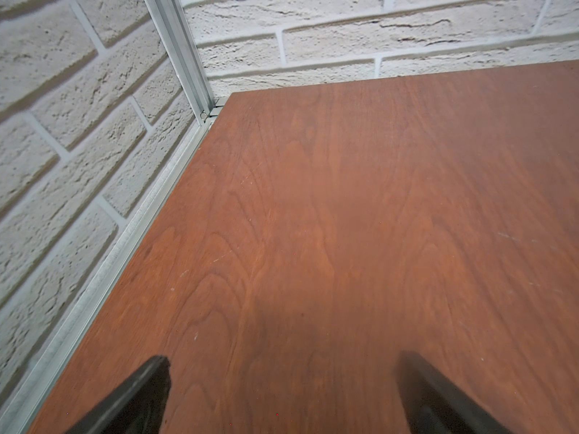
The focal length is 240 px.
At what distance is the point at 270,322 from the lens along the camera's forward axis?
0.562ft

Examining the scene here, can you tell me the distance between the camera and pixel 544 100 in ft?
0.88

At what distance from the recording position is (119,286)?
0.21m

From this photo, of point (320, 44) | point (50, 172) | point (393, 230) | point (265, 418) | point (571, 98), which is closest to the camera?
point (265, 418)

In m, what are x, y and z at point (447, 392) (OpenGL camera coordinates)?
(0.047, -0.049, -0.072)

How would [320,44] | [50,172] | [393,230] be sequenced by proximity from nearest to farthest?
[393,230] < [50,172] < [320,44]

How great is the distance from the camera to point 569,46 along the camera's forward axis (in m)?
0.31

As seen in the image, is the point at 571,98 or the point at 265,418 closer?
the point at 265,418

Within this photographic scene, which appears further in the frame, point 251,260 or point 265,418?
point 251,260

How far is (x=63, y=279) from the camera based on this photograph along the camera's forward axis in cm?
24.5

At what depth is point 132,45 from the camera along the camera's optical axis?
31.6 centimetres

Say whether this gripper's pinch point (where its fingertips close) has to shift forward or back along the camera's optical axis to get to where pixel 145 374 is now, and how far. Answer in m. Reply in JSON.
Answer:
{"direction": "back", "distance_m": 0.022}

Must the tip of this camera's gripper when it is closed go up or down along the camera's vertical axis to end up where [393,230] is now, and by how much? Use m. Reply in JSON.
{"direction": "up", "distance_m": 0.041}

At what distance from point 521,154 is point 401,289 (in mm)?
180

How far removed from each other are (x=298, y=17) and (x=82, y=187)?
34.2 centimetres

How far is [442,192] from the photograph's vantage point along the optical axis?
216 mm

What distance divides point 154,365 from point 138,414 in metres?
0.01

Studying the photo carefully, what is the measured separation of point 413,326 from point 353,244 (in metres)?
0.07

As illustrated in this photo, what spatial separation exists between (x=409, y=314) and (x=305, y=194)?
132 millimetres

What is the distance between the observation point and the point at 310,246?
205 millimetres

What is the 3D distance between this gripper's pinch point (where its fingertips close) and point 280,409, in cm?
6.9

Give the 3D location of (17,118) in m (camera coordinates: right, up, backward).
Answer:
(-0.232, 0.079, -0.207)

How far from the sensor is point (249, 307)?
181mm

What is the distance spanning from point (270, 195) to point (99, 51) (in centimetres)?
24.8

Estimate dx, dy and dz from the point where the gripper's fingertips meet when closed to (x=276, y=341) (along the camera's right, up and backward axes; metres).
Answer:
(-0.008, -0.026, -0.069)

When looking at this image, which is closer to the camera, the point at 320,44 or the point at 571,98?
the point at 571,98

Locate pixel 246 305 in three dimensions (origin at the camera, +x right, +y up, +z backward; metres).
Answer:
(-0.032, -0.062, -0.182)
